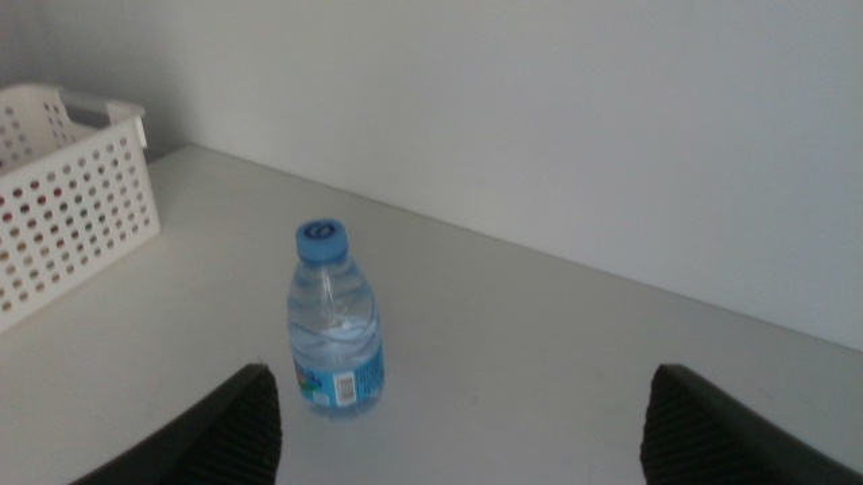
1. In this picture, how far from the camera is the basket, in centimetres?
55.4
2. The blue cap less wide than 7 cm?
Yes
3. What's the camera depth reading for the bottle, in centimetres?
39.4
